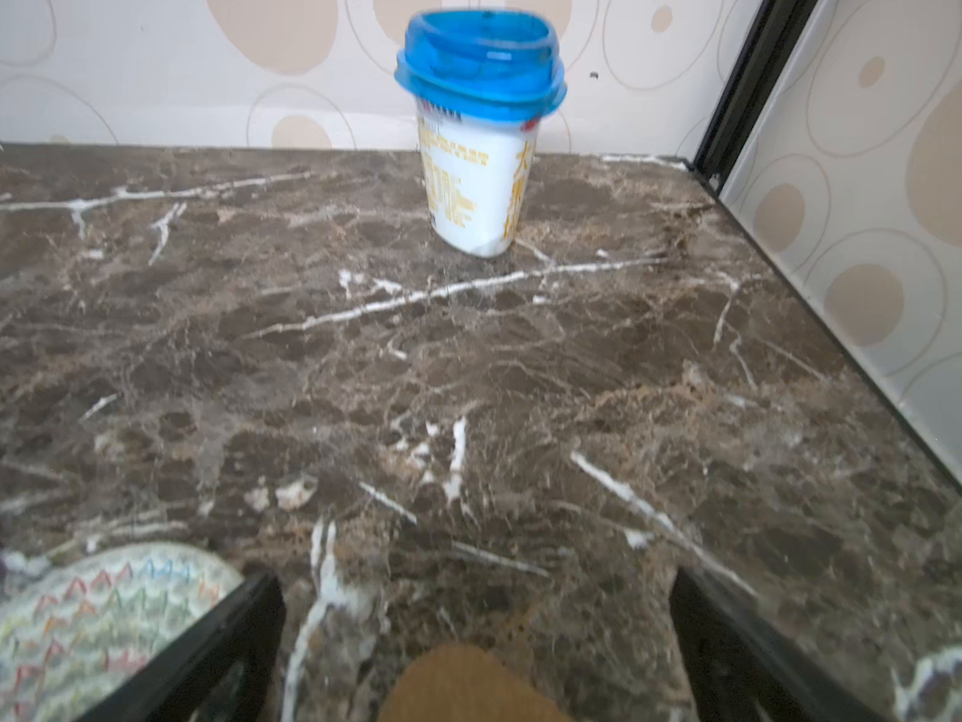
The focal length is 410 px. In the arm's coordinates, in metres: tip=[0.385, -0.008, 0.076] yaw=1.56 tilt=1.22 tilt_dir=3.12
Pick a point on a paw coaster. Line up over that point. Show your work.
Paw coaster: pixel (463, 683)
Where the gripper would land: (470, 646)
Offset right in the image ≈ -0.002 m
Offset up in the image ≈ -0.010 m
Image right, in the arm's axes = (cos(yaw), sin(yaw)) = (cos(1.56), sin(1.56)) = (0.011, 1.000)
Image up, in the arm's axes = (-sin(yaw), cos(yaw)) = (-1.000, 0.011)
Move = offset right × image right + offset up × image up = -0.002 × (0.011, 1.000) + (-0.010) × (-1.000, 0.011) = (0.010, -0.002) m
Target = tip + move = (0.385, -0.008) + (0.010, -0.002) = (0.395, -0.010) m
Length of the move = √(0.010² + (-0.002)²) = 0.010 m
Lined up to begin with (within 0.02 m)? 0.010 < 0.02, so yes
